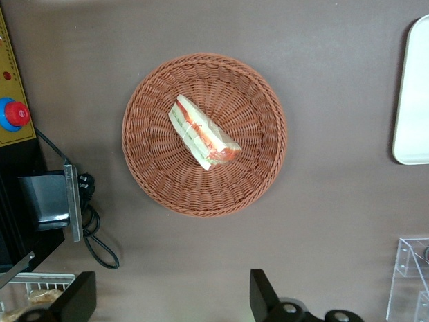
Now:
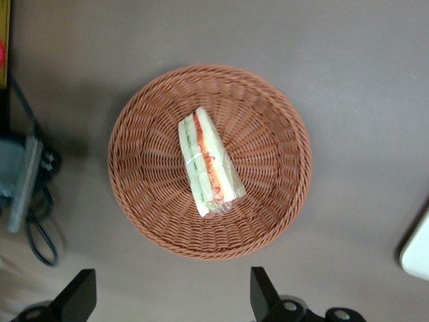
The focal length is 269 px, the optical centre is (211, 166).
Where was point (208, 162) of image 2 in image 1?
[198, 130]
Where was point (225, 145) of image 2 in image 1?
[210, 116]
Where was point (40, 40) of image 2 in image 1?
[47, 94]
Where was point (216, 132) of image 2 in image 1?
[198, 108]
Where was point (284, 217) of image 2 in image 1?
[277, 154]
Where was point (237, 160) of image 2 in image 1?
[224, 125]
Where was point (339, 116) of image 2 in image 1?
[290, 59]
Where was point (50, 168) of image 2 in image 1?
[86, 186]
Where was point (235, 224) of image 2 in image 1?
[244, 178]
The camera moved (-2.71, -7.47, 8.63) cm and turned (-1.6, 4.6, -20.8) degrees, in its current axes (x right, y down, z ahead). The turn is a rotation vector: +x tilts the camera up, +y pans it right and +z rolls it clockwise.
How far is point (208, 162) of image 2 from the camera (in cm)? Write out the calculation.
Same point in image 1: (198, 130)
Lens distortion: small
Corrected for the turn = (198, 130) rotated by (1.6, -4.6, 20.8) degrees = (192, 116)
Shift in y = 116 - 162 = -46 px
Pixels from centre = 116 - 166 = -50 px
Depth = (focal length * move down - pixels from centre * move ahead) / shift = (269 * (-7.47) - (-50) * 8.63) / (-46) = (-2009.43 - (-431.5)) / (-46) = -1577.93 / (-46) = 34.3 cm
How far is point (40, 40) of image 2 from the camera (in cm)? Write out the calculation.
Same point in image 1: (47, 94)
Lens distortion: small
Corrected for the turn = (47, 94) rotated by (1.6, -4.6, 20.8) degrees = (55, 21)
Shift in y = 21 - 40 = -19 px
Pixels from centre = 21 - 166 = -145 px
Depth = (focal length * move down - pixels from centre * move ahead) / shift = (269 * (-7.47) - (-145) * 8.63) / (-19) = (-2009.43 - (-1251.35)) / (-19) = -758.08 / (-19) = 39.9 cm
